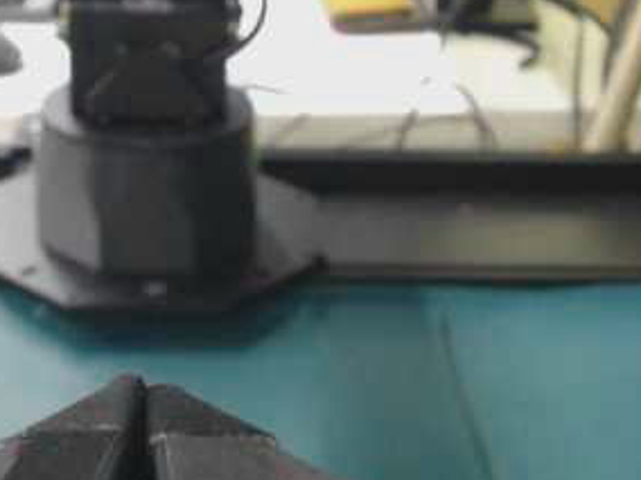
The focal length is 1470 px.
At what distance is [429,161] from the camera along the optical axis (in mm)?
945

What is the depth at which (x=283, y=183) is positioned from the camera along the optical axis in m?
0.93

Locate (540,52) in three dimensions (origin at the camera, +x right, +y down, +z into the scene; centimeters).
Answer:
(19.5, -16.6, 136.5)

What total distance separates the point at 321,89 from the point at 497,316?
1.590 ft

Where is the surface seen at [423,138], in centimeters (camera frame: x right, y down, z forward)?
(8.0, -7.9, 118.6)

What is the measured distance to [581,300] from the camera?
0.82 m

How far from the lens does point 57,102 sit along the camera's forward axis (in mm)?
810

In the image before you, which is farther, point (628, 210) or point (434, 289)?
point (628, 210)

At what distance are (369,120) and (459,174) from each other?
25.7 cm

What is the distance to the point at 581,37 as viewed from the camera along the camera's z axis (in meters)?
1.35

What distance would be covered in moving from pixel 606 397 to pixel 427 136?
0.49 m

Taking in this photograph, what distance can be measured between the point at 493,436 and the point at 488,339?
0.300 ft

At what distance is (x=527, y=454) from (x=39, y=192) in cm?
30.6

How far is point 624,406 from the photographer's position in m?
0.72

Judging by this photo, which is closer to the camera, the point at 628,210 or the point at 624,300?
the point at 624,300

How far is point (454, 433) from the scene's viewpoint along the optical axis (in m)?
0.69

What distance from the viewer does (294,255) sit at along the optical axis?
0.82 metres

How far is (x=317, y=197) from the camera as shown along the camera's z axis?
3.037 feet

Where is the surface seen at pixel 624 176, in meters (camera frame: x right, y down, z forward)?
(0.190, -0.039, 0.957)

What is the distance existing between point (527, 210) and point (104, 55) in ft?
1.00
